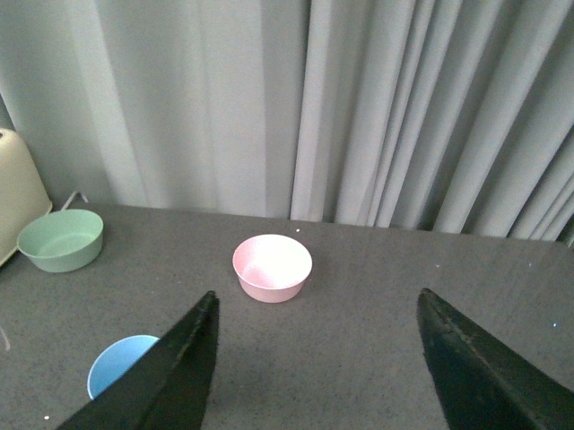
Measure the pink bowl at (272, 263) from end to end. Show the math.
Physical size ≈ 11.6 cm
Opposite edges: (234, 268), (310, 268)
Apparent size = 310 - 234 = 76 px
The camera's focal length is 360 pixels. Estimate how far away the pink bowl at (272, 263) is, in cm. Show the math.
Distance from the camera = focal length · physical size / apparent size = 360 · 11.6 / 76 = 54.9 cm
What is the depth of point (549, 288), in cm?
60.8
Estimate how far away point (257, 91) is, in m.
0.56
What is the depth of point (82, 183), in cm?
70.2
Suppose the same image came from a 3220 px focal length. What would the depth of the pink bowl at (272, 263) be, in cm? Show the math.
Distance from the camera = focal length · physical size / apparent size = 3220 · 11.6 / 76 = 491.5 cm
